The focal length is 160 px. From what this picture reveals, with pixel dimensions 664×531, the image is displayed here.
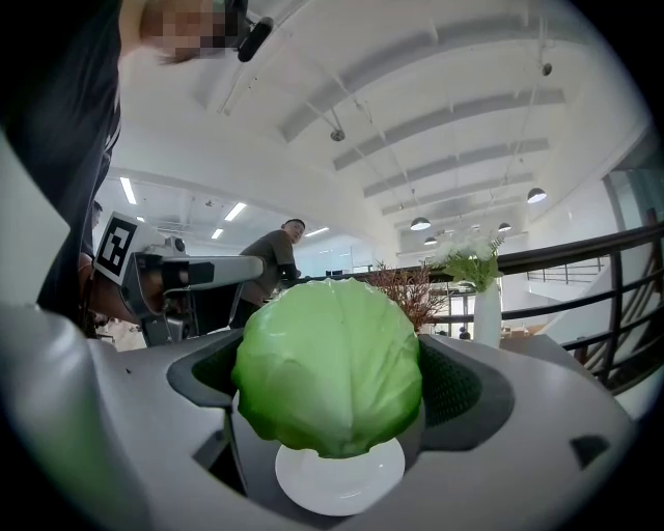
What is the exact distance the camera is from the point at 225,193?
1776mm

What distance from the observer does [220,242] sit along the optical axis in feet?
19.489

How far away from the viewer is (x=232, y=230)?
245.76 inches

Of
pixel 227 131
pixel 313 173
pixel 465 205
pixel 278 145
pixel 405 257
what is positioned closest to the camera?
pixel 227 131

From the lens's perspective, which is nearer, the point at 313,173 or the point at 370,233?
the point at 313,173

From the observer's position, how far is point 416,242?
6625 millimetres

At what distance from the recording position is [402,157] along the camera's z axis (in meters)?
3.214

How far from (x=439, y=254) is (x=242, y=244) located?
24.994 ft

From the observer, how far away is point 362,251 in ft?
19.427

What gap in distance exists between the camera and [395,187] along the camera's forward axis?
4.125m

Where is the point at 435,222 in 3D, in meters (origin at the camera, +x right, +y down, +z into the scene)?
(4.324, -1.618, 5.730)

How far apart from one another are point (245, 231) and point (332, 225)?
16.505 ft

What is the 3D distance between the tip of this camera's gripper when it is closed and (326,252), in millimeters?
6786

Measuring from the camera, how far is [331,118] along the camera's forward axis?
2087 mm

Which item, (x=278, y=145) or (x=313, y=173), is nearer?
(x=278, y=145)

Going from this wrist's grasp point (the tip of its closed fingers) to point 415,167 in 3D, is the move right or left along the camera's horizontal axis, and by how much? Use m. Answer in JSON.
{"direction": "right", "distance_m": 2.279}

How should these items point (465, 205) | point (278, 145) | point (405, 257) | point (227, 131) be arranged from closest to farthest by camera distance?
point (227, 131) < point (278, 145) < point (465, 205) < point (405, 257)

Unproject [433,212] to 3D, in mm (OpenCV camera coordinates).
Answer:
(4075, -1971, 5480)

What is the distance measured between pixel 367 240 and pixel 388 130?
10.178 feet

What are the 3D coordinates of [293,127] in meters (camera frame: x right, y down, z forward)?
(-0.660, -2.348, 2.210)

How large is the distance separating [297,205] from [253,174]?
3.078 ft

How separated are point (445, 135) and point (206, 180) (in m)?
4.399

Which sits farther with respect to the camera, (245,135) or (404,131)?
(404,131)

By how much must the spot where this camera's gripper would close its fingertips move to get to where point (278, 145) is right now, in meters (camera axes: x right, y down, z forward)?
(-0.947, -2.164, 2.302)

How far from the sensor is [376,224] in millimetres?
5346

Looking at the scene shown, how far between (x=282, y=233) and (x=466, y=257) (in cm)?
107.8
